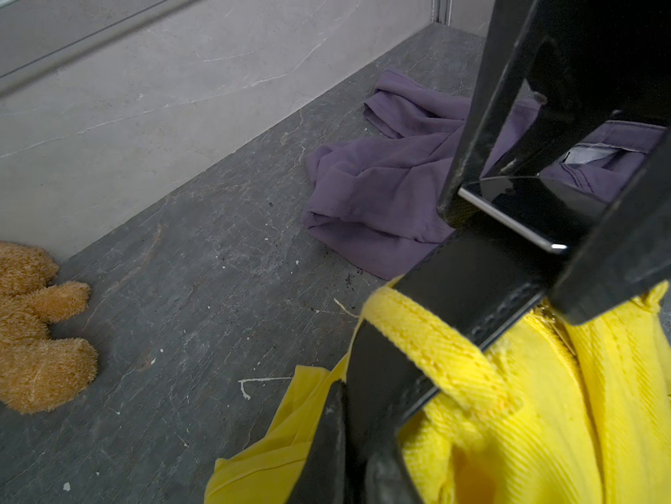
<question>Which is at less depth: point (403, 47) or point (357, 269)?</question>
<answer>Point (357, 269)</answer>
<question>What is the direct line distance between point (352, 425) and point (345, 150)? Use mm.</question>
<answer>About 419 millimeters</answer>
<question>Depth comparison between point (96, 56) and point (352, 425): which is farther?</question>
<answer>Point (96, 56)</answer>
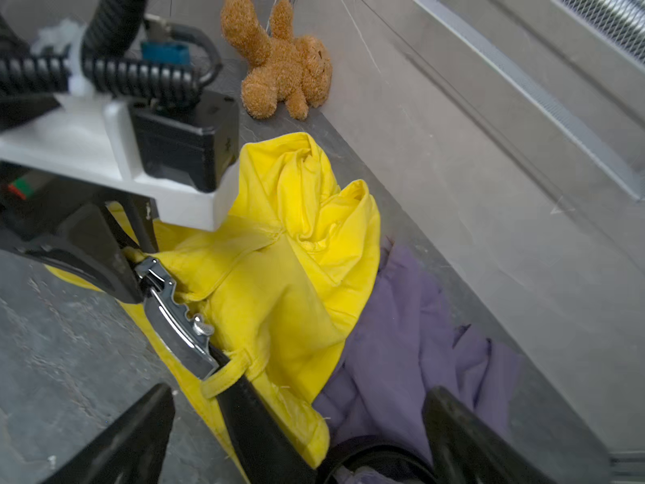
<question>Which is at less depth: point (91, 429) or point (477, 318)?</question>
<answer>Point (91, 429)</answer>
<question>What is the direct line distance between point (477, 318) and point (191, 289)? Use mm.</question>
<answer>About 580 millimeters</answer>
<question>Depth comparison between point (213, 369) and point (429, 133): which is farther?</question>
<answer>Point (429, 133)</answer>
